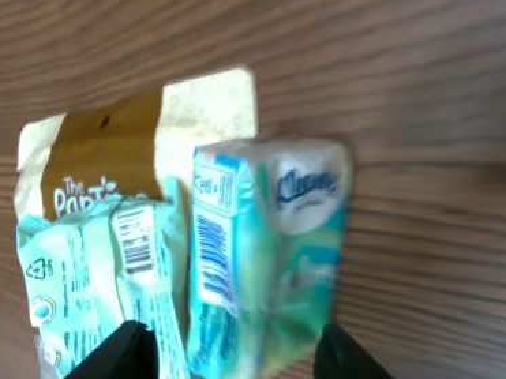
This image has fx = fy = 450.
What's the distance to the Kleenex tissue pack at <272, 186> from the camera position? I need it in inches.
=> It's roughly 4.6 in from the lens.
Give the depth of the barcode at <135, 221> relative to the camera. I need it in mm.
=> It's roughly 174 mm from the lens.
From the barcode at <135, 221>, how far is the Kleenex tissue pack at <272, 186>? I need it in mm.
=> The distance is about 76 mm.
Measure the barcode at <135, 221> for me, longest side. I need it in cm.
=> Looks like 2.4 cm.
